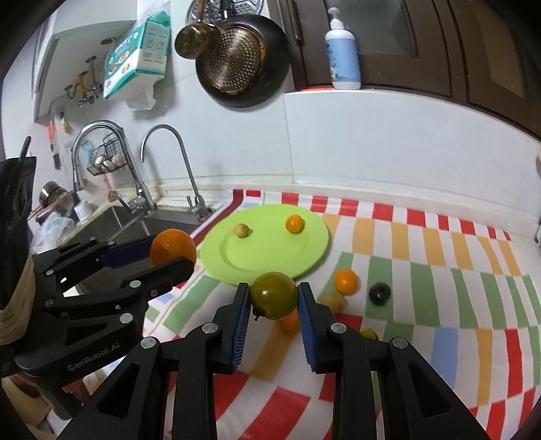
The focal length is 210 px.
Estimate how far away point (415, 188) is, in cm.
35.1
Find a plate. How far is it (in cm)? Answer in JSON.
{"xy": [235, 260], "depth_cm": 33.4}
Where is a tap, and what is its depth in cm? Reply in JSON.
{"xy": [198, 206], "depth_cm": 48.6}
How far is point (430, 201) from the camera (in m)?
0.334
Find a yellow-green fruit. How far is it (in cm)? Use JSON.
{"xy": [273, 293], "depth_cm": 10.8}
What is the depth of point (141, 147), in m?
0.307
